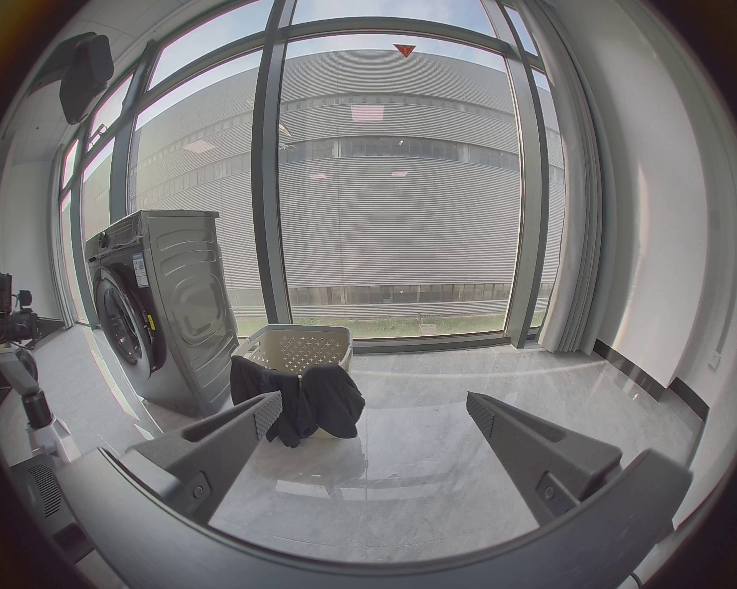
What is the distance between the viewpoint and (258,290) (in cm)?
108.8

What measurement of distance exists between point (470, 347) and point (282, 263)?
1222mm

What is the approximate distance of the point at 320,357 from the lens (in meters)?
0.765

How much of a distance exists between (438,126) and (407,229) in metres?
0.602

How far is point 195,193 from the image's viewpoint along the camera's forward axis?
88.9 cm

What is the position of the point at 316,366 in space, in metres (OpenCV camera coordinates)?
(-0.136, 0.187, 0.492)

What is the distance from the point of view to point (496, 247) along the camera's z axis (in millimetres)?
1041

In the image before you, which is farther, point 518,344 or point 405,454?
point 518,344

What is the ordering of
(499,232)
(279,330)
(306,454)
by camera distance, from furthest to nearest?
(499,232)
(279,330)
(306,454)

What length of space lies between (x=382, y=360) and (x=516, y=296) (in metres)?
0.923

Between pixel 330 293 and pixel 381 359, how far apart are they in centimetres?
46.9

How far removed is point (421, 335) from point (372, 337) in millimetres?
305

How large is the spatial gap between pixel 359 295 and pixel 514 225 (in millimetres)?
1029

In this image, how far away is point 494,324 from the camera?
120.0 centimetres

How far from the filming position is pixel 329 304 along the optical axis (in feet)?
3.730

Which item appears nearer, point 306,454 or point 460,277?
point 306,454

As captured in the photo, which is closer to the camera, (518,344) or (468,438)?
(468,438)

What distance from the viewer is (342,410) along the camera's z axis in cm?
49.2

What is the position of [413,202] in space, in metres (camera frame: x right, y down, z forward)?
(0.231, -0.481, 0.963)

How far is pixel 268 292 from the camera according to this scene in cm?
94.0

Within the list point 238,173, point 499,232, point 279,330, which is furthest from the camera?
point 499,232

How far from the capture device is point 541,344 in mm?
997

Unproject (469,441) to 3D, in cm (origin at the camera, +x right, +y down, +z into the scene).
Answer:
(35.9, 52.5, 56.4)
